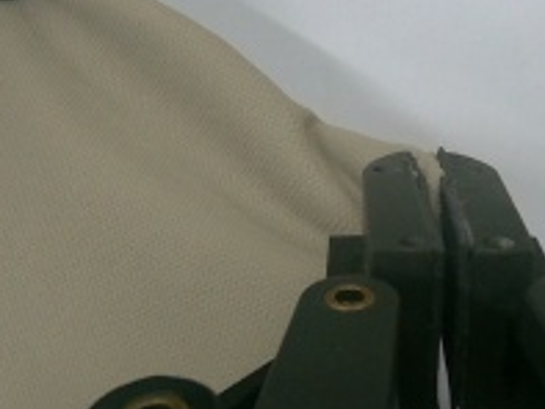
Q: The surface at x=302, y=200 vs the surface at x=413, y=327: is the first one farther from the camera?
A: yep
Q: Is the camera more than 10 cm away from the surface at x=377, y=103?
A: yep
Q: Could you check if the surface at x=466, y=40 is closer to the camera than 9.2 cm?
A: nope
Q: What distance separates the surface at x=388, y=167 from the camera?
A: 10.9 cm
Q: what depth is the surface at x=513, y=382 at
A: 7.8 cm
